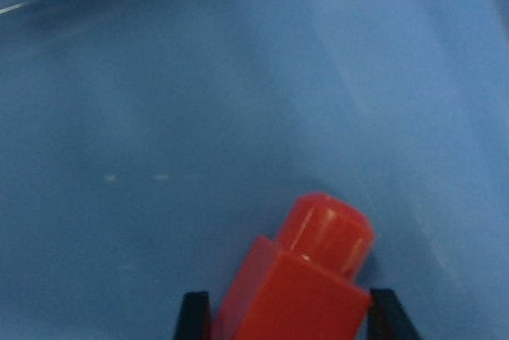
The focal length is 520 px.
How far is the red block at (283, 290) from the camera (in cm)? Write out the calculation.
Actual size ≈ 3.8 cm
Edges: (239, 271), (360, 325)
Size in the image = √((360 - 239)² + (325 - 271)²) = 133 px
Distance = focal length · actual size / size in the image = 520 · 3.8 / 133 = 14.9 cm
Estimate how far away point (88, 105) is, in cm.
16.0
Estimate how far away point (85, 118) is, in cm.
16.0
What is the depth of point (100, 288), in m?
0.159
